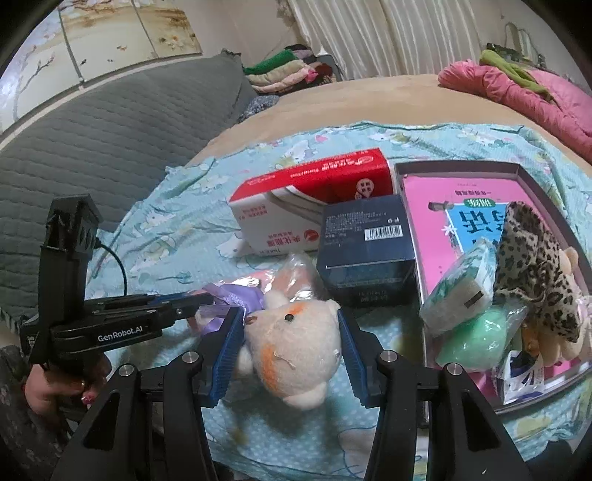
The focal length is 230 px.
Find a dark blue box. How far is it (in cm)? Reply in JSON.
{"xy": [366, 255], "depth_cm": 15.9}
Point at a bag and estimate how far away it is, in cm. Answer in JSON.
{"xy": [477, 340], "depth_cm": 10.1}
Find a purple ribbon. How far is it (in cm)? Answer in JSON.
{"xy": [245, 298], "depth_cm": 13.1}
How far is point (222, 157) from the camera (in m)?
0.668
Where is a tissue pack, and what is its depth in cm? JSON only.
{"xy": [462, 292], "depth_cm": 10.2}
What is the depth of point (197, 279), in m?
0.292
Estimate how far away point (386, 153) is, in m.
0.378
